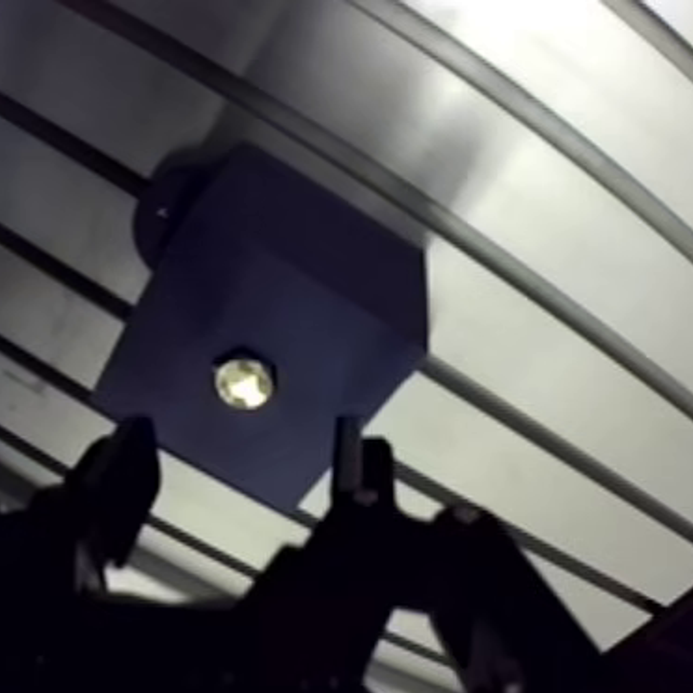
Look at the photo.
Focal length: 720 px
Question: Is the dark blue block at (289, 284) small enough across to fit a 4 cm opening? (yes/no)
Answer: no

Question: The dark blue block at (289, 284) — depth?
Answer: roughly 18.6 cm

